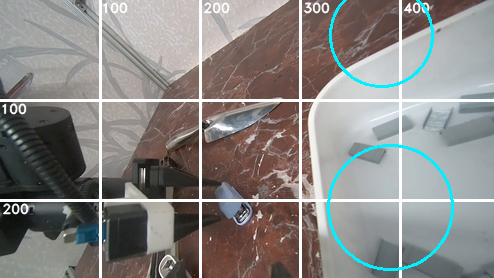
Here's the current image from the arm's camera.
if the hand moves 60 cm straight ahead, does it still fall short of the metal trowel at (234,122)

No.

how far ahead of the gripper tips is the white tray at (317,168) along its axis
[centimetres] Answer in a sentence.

Projected onto the approach axis, the distance from the fingertips to the white tray at (317,168) comes to 6.4 cm.

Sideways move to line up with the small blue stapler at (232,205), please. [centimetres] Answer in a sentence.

To be in line with the small blue stapler at (232,205), the fingertips should slide 1.1 cm to the right.

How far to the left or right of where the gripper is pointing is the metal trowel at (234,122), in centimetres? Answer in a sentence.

Taken left-right from the claw, the metal trowel at (234,122) is located 2.0 cm to the right.

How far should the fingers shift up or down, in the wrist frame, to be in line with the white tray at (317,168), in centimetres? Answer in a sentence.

In the end effector frame, the vertical misalignment between the approach axis and the white tray at (317,168) is 2.0 cm up.

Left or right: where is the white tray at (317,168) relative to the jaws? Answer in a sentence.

Relative to the gripper, the white tray at (317,168) is on the right.

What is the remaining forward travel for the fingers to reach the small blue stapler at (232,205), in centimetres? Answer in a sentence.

Along the gripper's pointing direction, the small blue stapler at (232,205) lies ahead of the fingertips by 12.2 cm.

